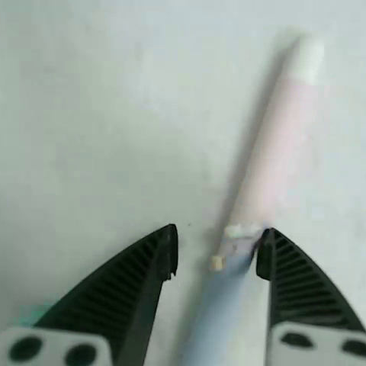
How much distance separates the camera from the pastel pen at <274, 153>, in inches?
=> 5.4 in.
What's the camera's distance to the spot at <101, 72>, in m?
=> 0.140 m.
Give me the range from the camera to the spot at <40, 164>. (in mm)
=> 146 mm.
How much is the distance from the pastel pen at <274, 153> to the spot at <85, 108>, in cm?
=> 7.9 cm.
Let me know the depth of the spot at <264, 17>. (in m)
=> 0.137 m.
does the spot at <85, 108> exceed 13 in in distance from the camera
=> No.
